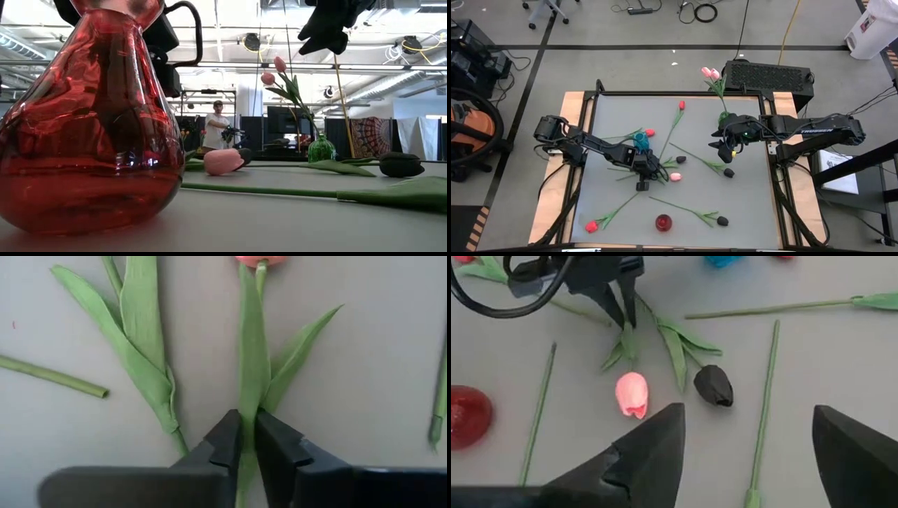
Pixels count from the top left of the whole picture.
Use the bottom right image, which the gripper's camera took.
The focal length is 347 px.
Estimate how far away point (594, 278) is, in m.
0.301
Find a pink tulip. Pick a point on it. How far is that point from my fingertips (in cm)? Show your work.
Where the fingertips would meet: pixel (753, 416), depth ≈ 10.9 cm
Pink tulip: pixel (630, 394), depth ≈ 33.9 cm
Ahead = object depth − fingertip depth = 33.9 − 10.9 = 23.0 cm
Right of the fingertips ≈ -9.8 cm
Down from the fingertips ≈ 1.8 cm
Distance = √(ahead² + right² + down²) = √(23.0² + (-9.8)² + 1.8²) = 25.1 cm
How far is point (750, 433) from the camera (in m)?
0.330
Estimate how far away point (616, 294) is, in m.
0.424
